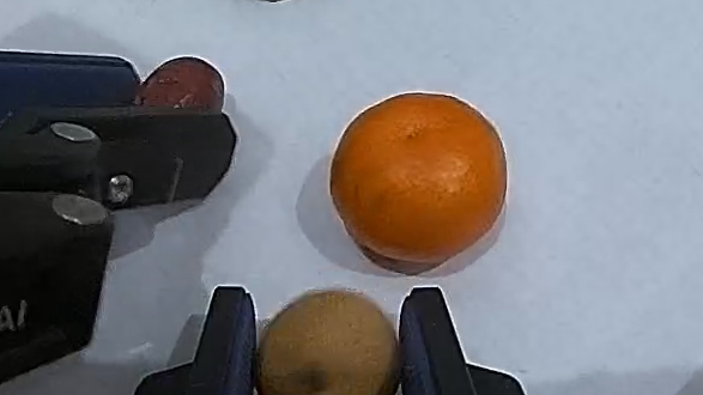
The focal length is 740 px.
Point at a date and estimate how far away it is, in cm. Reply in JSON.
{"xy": [185, 84], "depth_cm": 15.6}
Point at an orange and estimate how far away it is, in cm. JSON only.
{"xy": [418, 180], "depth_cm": 12.5}
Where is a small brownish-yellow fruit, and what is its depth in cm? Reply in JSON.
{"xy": [328, 365], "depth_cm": 10.8}
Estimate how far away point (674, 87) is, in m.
0.160
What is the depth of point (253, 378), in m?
0.115
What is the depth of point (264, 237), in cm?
15.0
